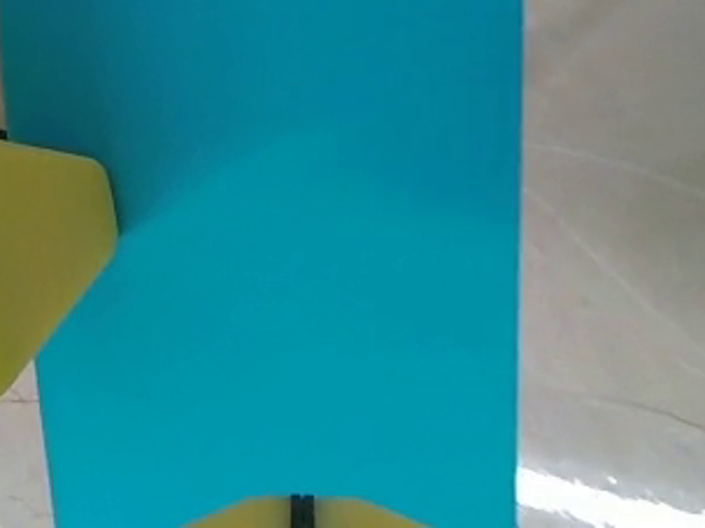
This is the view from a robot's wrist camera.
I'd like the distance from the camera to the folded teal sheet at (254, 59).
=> 14.1 centimetres
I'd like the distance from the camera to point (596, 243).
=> 12.1 centimetres
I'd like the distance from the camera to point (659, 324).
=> 12.0 centimetres
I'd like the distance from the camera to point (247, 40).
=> 14.1 centimetres
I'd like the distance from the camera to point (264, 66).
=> 14.1 centimetres
